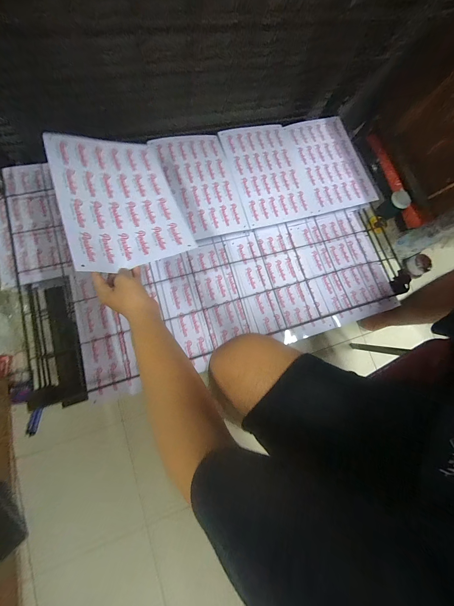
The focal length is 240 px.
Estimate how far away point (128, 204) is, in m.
0.449
